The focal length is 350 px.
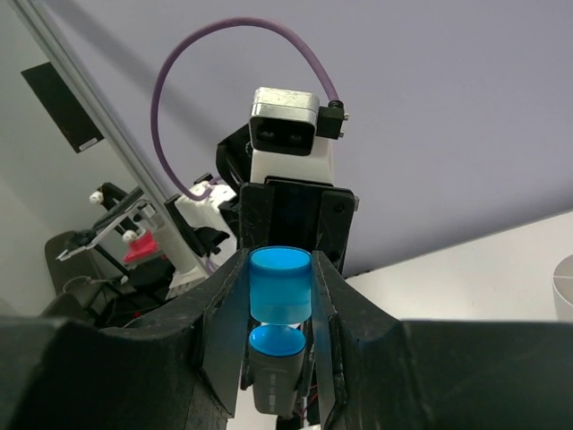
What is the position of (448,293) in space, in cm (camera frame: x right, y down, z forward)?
(31.7, 16.7, 72.1)

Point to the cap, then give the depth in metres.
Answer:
(280,285), 0.134 metres

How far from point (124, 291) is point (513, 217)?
2.71 meters

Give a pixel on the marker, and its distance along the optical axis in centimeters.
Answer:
[274,362], 16.7 centimeters

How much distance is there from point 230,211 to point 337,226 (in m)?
0.19

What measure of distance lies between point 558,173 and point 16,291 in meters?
2.95

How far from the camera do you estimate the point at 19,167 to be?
2217mm

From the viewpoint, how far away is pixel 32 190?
2.29 metres

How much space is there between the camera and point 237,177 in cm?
31.1

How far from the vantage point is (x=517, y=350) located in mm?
32

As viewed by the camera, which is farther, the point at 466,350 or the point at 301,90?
the point at 301,90

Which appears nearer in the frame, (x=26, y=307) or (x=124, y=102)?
(x=124, y=102)

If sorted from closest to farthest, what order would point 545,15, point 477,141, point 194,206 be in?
point 194,206 < point 545,15 < point 477,141

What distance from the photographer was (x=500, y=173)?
2.567 ft

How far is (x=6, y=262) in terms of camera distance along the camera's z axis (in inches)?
90.03

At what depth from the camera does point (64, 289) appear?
99.77 inches

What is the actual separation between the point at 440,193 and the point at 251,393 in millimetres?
603

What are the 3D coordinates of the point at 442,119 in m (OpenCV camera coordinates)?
(0.309, -0.193, 0.727)

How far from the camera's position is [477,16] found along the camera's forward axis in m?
0.63
